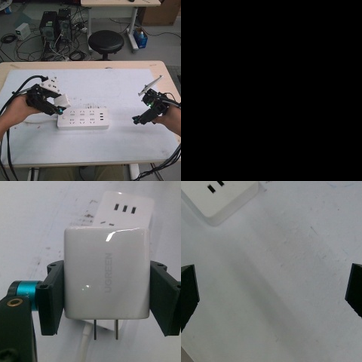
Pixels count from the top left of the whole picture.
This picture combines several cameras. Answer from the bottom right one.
Operator: For the strip near 220,198 and the spot at 302,225, which is farther from the camera?
Robot: the spot at 302,225
Operator: Estimate the distance from the camera to the spot at 273,227.
Robot: 22.6 cm
Operator: Guess how far the spot at 310,268 is from the lens.
Robot: 22.6 cm
Operator: Estimate the distance from the camera to the spot at 281,211.
Robot: 23.0 cm
Operator: From the camera, how far is the spot at 213,229?
Robot: 21.7 cm
Operator: does the spot at 318,283 exceed 10 cm in distance from the camera
Answer yes or no.
Robot: yes
